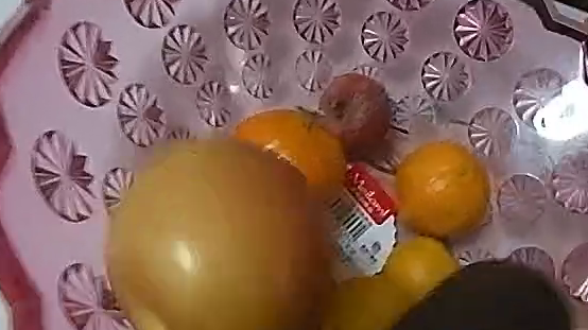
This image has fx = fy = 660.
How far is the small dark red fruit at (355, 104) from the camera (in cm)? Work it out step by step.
True size ≈ 3.7 cm
Edges: (355, 72), (355, 161)
Size in the image = 161 − 72 = 89 px
Depth = focal length × true size ÷ size in the image = 660 × 3.7 ÷ 89 = 27.4 cm
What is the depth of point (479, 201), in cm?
24.8
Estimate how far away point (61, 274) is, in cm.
17.6
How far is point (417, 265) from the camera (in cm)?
23.5
